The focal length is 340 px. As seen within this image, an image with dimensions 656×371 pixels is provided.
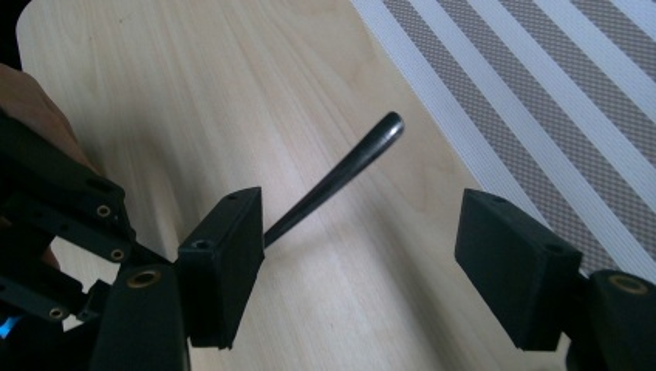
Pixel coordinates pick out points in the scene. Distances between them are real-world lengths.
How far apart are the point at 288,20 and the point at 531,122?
154 millimetres

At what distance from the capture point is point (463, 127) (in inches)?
6.46

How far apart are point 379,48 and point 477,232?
13.3cm

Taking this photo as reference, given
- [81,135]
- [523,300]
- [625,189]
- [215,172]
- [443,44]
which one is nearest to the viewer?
[523,300]

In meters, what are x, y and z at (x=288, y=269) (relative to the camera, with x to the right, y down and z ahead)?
(-0.021, 0.045, 0.178)

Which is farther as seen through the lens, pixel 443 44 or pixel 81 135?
pixel 81 135

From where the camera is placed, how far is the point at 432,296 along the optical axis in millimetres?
152

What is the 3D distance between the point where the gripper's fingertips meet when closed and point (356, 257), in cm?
6.3

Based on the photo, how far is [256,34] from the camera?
0.220 meters

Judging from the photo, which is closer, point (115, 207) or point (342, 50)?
point (115, 207)

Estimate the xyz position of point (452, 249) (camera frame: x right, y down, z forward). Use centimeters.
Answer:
(5.7, 3.0, 15.4)

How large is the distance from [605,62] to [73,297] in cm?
26.9

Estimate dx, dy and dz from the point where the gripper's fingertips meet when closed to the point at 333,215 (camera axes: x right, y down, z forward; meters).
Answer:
(-0.006, 0.009, 0.064)

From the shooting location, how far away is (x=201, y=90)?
0.739 feet

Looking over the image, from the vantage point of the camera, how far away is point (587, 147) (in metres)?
0.145

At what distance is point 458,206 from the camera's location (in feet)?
0.516

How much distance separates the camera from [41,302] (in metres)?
0.147

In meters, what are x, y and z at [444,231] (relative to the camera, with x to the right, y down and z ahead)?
(0.055, 0.021, 0.157)

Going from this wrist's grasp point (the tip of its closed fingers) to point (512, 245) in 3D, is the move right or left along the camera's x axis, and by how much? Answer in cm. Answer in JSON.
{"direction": "right", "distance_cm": 3.3}

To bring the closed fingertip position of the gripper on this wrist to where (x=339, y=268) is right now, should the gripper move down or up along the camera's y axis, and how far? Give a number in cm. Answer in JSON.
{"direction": "down", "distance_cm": 3.5}

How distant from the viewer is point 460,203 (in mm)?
157

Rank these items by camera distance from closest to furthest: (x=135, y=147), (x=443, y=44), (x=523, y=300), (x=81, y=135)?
(x=523, y=300)
(x=443, y=44)
(x=135, y=147)
(x=81, y=135)

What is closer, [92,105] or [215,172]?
[215,172]

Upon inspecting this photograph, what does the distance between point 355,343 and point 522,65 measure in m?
0.156

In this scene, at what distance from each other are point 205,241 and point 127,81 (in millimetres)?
238

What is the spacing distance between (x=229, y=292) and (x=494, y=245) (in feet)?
0.211

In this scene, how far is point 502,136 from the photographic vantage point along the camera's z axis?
0.516 feet
